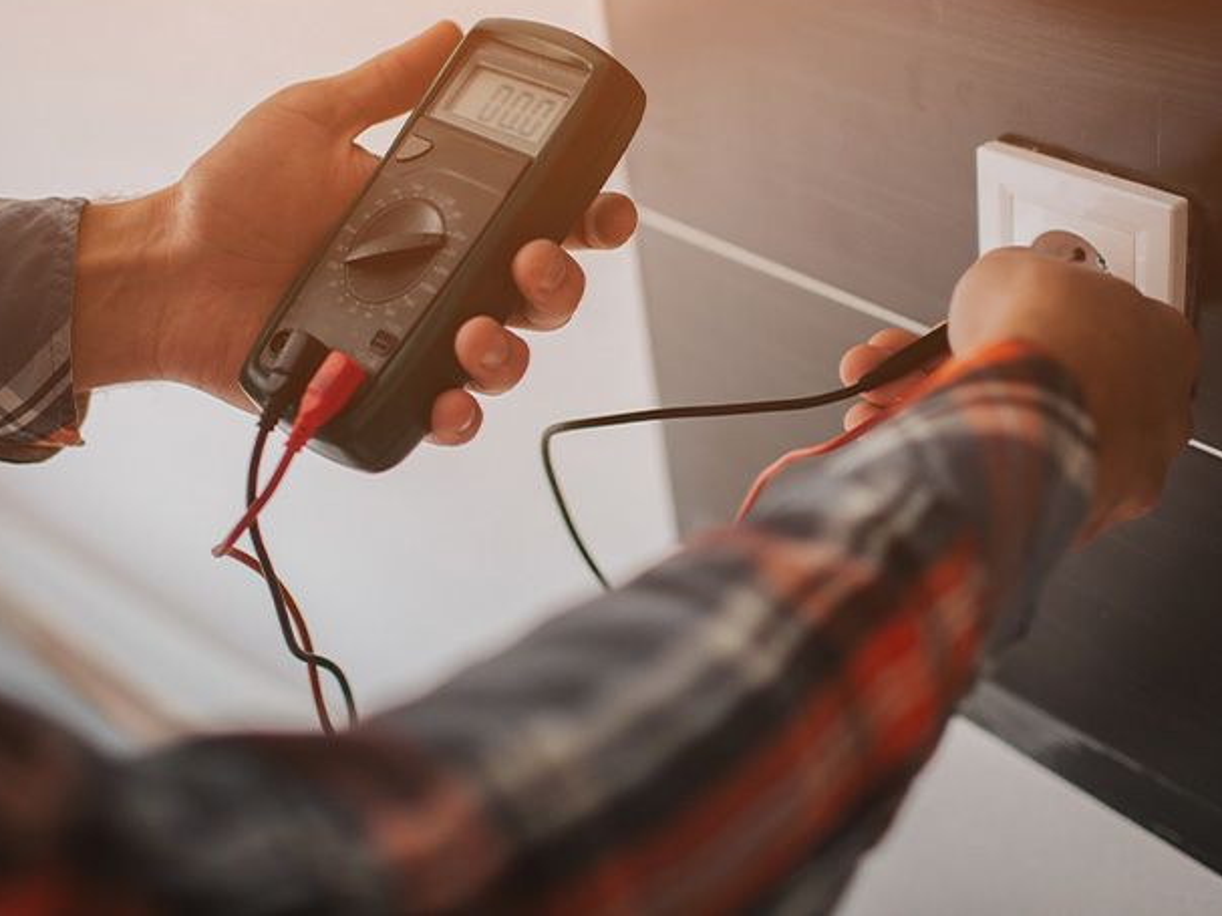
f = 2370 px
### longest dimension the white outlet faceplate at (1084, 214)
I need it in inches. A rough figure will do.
3

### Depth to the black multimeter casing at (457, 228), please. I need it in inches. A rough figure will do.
33

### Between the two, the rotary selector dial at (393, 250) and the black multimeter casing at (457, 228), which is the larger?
black multimeter casing

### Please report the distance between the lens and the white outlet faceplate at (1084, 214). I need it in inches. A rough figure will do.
31

